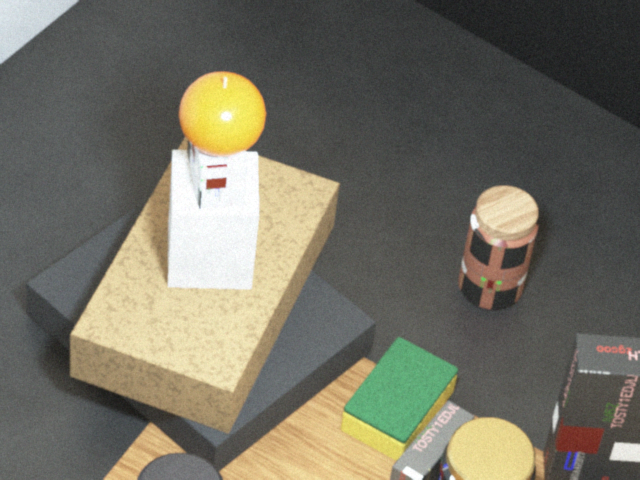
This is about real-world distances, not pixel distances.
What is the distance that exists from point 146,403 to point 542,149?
1.747 feet

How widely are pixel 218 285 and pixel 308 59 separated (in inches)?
16.52

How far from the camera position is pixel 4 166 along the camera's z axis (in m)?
2.27

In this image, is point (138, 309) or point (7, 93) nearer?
point (138, 309)

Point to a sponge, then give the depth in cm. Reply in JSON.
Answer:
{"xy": [398, 398], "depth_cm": 208.8}

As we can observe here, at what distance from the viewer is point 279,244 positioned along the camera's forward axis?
82.53 inches

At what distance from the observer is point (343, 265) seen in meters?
2.23

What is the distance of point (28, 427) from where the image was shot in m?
2.08

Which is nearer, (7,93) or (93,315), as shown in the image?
(93,315)

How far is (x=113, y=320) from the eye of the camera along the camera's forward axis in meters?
2.02

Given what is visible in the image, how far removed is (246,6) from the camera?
2.44 metres

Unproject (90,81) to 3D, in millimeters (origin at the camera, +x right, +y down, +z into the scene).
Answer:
(-229, -158, 2355)

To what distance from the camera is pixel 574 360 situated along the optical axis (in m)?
1.97

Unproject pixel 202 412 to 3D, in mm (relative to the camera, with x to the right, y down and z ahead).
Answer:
(-101, 148, 2025)

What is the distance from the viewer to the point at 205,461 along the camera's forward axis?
6.352 ft

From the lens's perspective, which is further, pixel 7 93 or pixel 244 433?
pixel 7 93

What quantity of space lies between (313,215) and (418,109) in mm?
290

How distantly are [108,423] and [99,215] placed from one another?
0.795 ft
